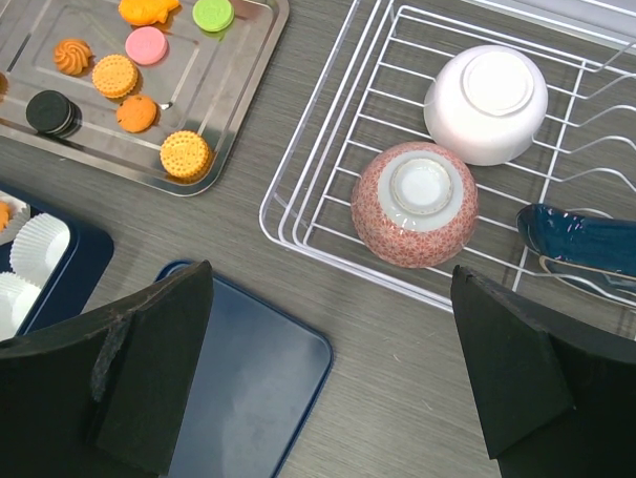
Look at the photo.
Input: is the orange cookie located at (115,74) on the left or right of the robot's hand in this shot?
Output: left
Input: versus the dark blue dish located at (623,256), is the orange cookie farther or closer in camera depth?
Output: farther
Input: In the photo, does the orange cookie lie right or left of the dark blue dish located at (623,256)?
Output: left
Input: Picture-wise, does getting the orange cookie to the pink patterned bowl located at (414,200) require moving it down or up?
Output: down
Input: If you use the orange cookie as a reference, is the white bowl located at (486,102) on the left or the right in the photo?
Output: right
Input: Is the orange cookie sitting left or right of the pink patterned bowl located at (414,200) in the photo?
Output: left
